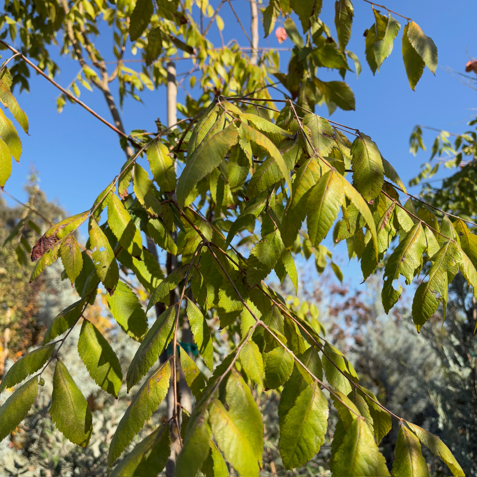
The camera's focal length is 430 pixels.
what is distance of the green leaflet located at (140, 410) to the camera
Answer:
Roughly 25.1 cm.
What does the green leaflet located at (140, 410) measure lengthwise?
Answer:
It comes to about 7.0 cm.
